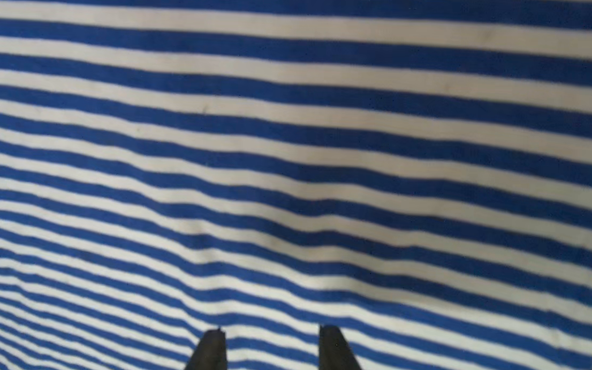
What's the range from the camera to the point at 252,299 in m?
0.123 m
What's the as-the-crow-flies distance from the point at 268,244 to the point at 293,19 in m?
0.061 m
What's the camera's distance to the point at 293,19 in m?
0.078 m
How long would a straight line from the point at 72,121 to the point at 411,185 be in m?
0.100 m
Can you tell how far the point at 72,121 is from the camera in m?
0.105 m
Figure out whether the point at 202,273 or the point at 264,163 is nearer the camera.
the point at 264,163
How much distance separates the camera from the point at 268,244 in m?
0.111 m
what depth is the point at 411,185 at
In m, please.
0.091 m
